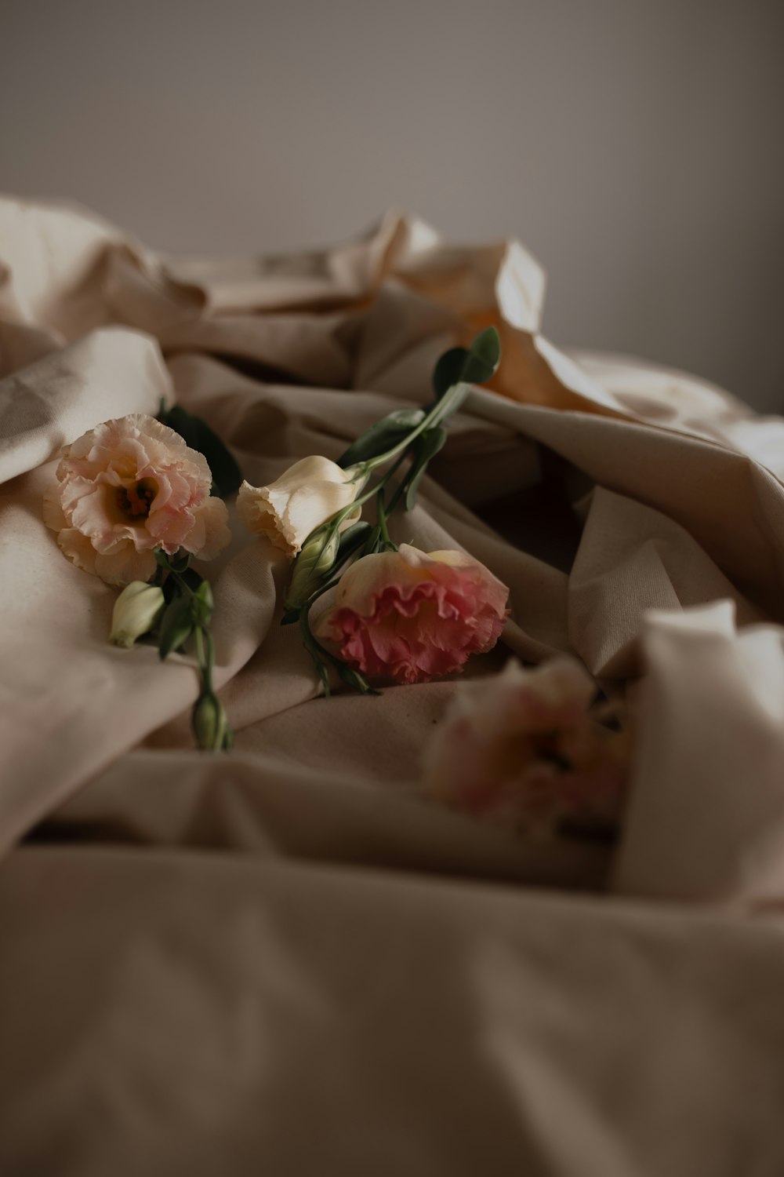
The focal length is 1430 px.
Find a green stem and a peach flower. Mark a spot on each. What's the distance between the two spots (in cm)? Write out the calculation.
Green stem: pixel (419, 428), depth ~ 59.3 cm
Peach flower: pixel (528, 751), depth ~ 42.5 cm
Gap across the image ~ 11.8 cm
Depth gap = 59.3 - 42.5 = 16.8 cm
Distance = sqrt(gap across the image**2 + depth gap**2) = sqrt(11.8**2 + 16.8**2) = 20.5 cm
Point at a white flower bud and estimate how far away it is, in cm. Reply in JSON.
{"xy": [299, 501], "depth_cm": 52.4}
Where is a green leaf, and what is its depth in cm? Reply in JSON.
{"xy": [206, 447], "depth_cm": 62.2}
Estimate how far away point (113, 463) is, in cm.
52.8
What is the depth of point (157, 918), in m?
0.401
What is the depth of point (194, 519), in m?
0.525
